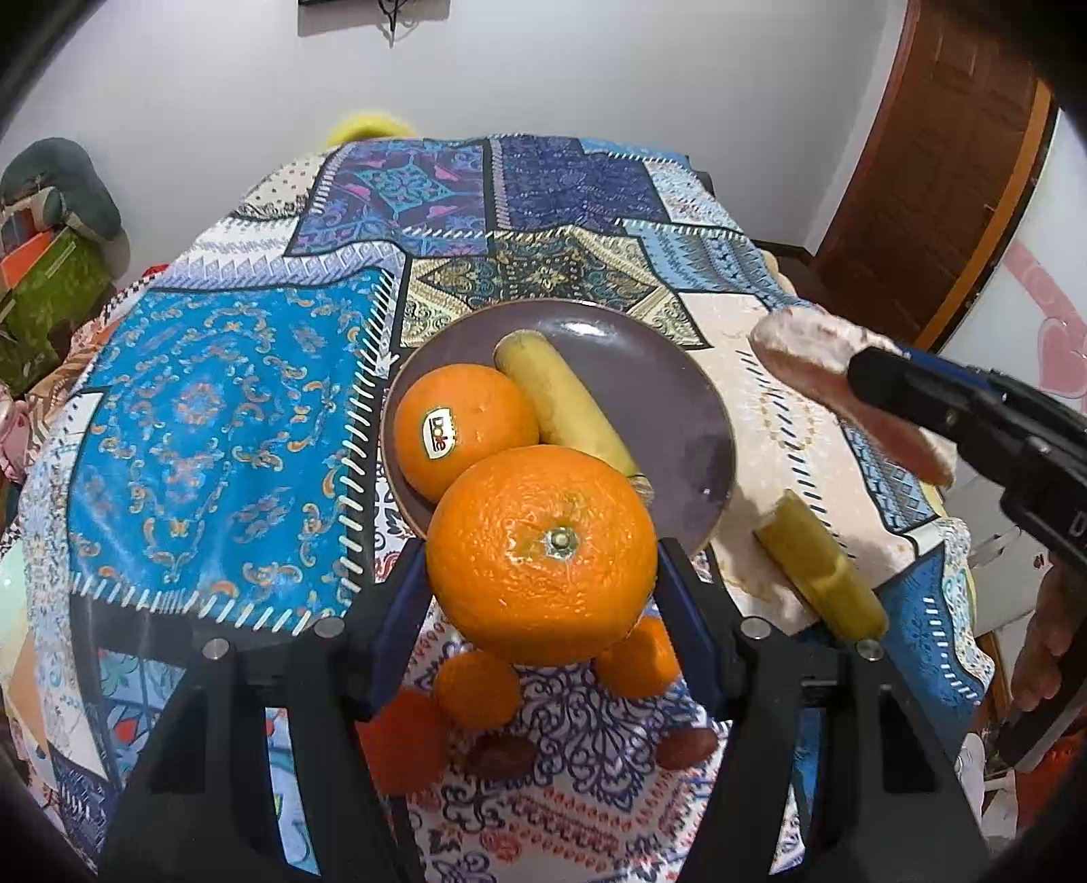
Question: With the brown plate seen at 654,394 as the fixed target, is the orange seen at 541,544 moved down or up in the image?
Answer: Up

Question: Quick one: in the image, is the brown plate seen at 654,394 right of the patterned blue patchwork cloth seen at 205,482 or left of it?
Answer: Right

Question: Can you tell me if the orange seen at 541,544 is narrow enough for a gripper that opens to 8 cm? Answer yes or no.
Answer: Yes

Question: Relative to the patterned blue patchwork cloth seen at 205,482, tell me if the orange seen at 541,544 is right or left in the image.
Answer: Right

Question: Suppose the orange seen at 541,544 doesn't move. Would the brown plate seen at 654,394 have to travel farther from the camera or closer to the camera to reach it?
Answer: Closer

